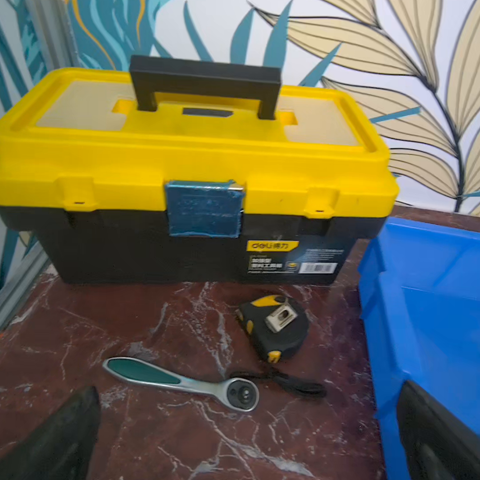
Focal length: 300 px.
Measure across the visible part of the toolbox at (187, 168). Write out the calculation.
Actual size ≈ 21.8 cm
Edge pixels: (187, 280), (188, 60)
Size in pixels = √((188 - 187)² + (280 - 60)²) = 220 px
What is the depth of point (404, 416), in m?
0.090
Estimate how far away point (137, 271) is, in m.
0.338
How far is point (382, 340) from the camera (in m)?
0.284
